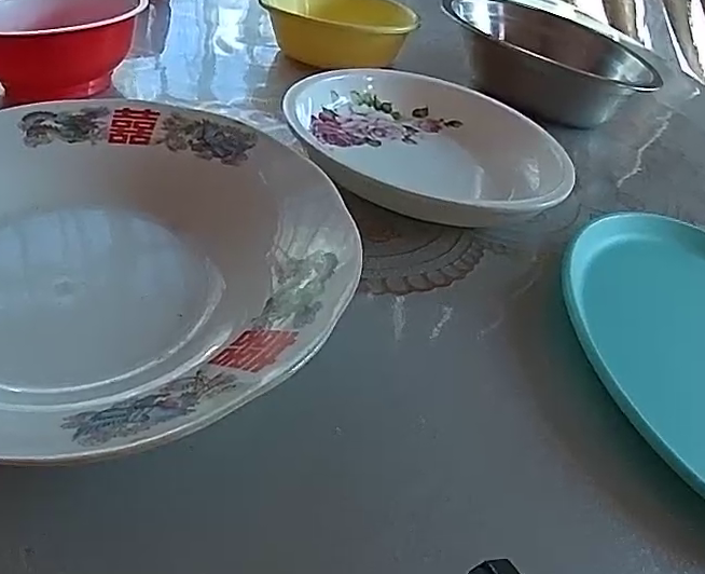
Pixel <657, 486> has a depth from the camera of 0.21 m.
Of pixel <65, 73> and pixel <10, 245>, the camera is farther from pixel <65, 73>.
Measured from the camera, the closer of pixel <177, 110> and pixel <152, 367> is pixel <152, 367>.
The z-distance from the camera to pixel <350, 188> is 0.29 m.
Seen from the camera, pixel <627, 255> lies at a depth of 0.32 m.
